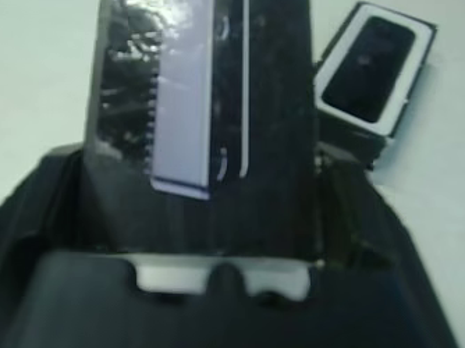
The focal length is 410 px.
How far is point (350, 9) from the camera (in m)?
0.30
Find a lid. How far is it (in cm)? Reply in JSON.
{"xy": [201, 60], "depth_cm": 10.6}
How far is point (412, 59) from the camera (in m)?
0.24
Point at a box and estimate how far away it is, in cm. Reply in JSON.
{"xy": [373, 73], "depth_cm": 23.2}
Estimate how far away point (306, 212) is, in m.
0.10
